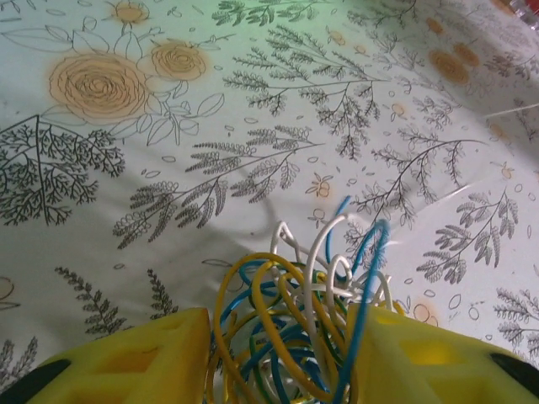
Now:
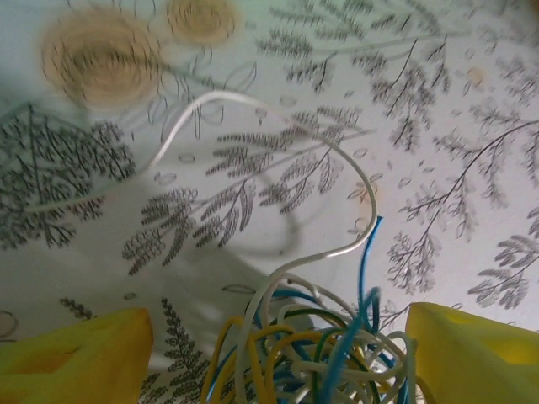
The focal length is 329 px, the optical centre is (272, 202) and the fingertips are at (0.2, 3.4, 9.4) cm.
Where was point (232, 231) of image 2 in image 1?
[209, 215]
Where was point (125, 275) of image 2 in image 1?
[114, 249]
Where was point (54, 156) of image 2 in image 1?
[55, 154]
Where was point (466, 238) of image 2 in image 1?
[409, 226]
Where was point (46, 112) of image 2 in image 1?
[51, 122]
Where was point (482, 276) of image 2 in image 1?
[427, 257]
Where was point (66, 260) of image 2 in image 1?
[62, 235]
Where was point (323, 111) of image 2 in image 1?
[280, 129]
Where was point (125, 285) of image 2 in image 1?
[115, 257]
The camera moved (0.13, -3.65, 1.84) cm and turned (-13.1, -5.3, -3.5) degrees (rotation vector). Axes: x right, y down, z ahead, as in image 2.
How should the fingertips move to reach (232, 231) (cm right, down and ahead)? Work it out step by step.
Same point in image 1: (209, 215)
Lens distortion: small
With the camera's turn undone = (209, 215) rotated by (13.1, 5.3, 3.5) degrees = (241, 136)
Shift in y = 136 - 231 = -95 px
Pixels from centre = 136 - 202 = -66 px
Depth = (focal length * move down - pixels from centre * move ahead) / shift = (329 * (-3.65) - (-66) * 1.84) / (-95) = (-1200.85 - (-121.44)) / (-95) = -1079.41 / (-95) = 11.4 cm
Right of the camera = (x - centre x) * depth / focal length = (232 - 272) * 11.4 / 329 = -1.4 cm
Down from the camera = (y - centre y) * depth / focal length = (231 - 202) * 11.4 / 329 = 1.0 cm
From the fingertips = (right, down, depth) - fingertips = (-1.4, 1.0, 11.4) - (0.2, 3.4, 9.4) = (-1.6, -2.4, 2.0) cm
Is that point where the fingertips would close? no
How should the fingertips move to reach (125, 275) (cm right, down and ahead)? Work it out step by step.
Same point in image 1: (114, 249)
Lens distortion: small
With the camera's turn undone = (114, 249) rotated by (13.1, 5.3, 3.5) degrees = (150, 165)
Shift in y = 165 - 275 = -110 px
Pixels from centre = 165 - 202 = -37 px
Depth = (focal length * move down - pixels from centre * move ahead) / shift = (329 * (-3.65) - (-37) * 1.84) / (-110) = (-1200.85 - (-68.08)) / (-110) = -1132.77 / (-110) = 10.3 cm
Right of the camera = (x - centre x) * depth / focal length = (125 - 272) * 10.3 / 329 = -4.6 cm
Down from the camera = (y - centre y) * depth / focal length = (275 - 202) * 10.3 / 329 = 2.3 cm
From the fingertips = (right, down, depth) - fingertips = (-4.6, 2.3, 10.3) - (0.2, 3.4, 9.4) = (-4.8, -1.1, 0.9) cm
Is that point where the fingertips would close? maybe
